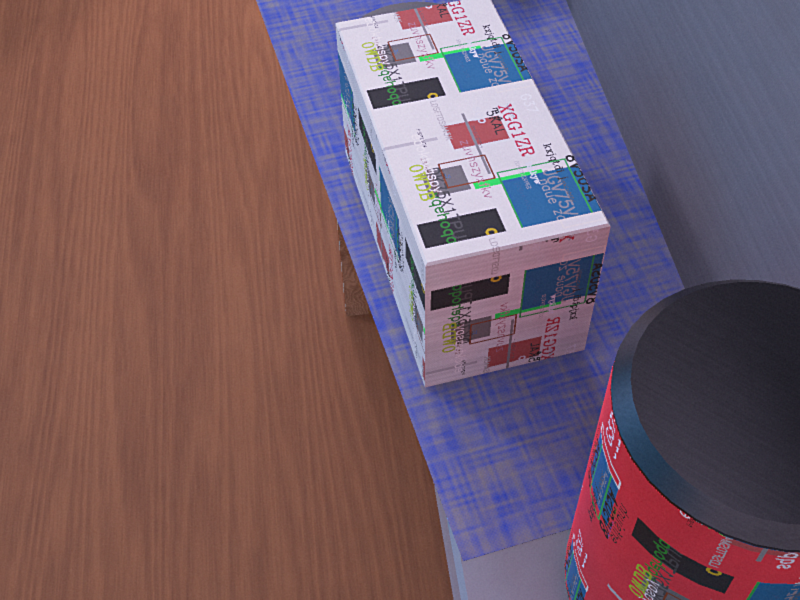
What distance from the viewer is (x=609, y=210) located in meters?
0.426

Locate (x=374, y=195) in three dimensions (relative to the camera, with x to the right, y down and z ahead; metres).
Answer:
(-0.010, -0.039, 0.392)

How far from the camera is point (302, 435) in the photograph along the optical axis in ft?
3.946

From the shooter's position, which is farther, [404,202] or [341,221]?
[341,221]

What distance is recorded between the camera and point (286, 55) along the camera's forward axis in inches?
19.27

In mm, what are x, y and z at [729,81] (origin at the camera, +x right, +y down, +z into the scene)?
(105, -70, 335)

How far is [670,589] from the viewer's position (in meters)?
0.255

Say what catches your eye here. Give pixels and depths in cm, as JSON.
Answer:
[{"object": "box", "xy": [468, 190], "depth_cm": 33.9}]

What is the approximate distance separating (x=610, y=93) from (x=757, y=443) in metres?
0.259

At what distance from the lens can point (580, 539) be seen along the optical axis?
0.968ft

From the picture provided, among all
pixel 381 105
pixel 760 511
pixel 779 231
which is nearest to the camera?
pixel 760 511

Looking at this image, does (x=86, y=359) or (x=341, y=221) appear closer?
(x=341, y=221)

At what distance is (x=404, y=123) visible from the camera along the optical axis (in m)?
0.359

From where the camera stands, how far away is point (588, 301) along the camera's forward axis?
359 millimetres

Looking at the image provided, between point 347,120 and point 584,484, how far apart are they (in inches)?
7.61

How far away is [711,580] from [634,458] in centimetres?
3.5

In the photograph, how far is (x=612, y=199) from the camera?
16.91 inches

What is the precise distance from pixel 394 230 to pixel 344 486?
2.732 ft
